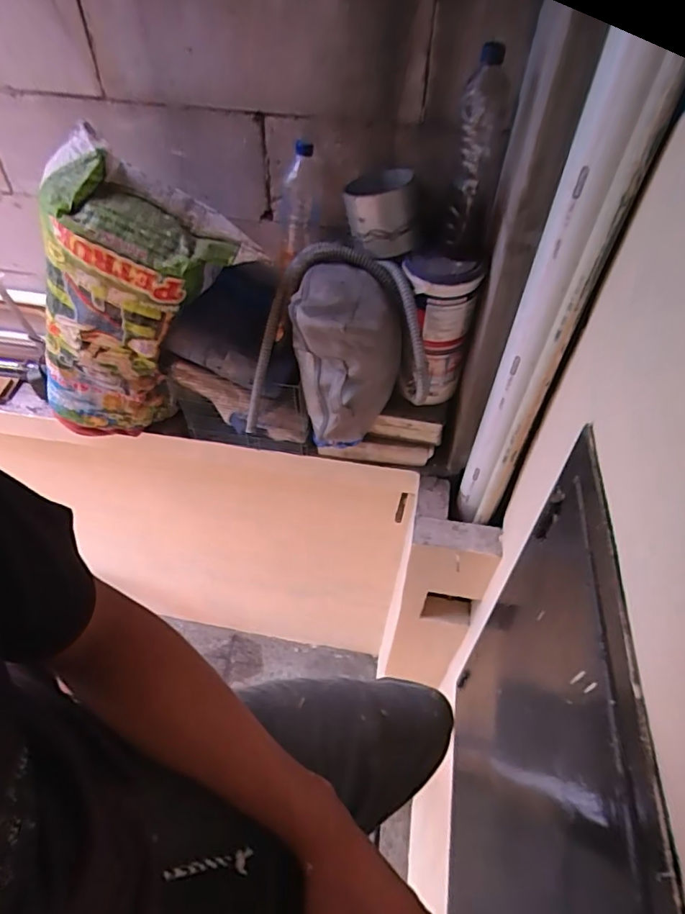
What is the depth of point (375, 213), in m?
0.932
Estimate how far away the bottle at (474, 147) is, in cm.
86.3
